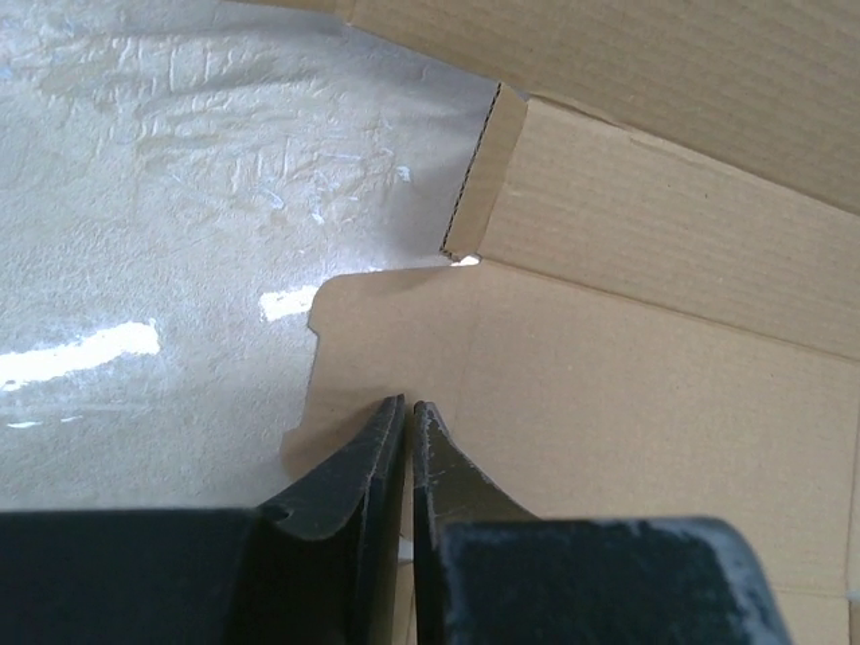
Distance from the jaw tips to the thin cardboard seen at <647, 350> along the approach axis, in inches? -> About 1.3 in along the axis.
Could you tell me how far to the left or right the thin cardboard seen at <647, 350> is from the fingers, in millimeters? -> Something like 80 mm right.
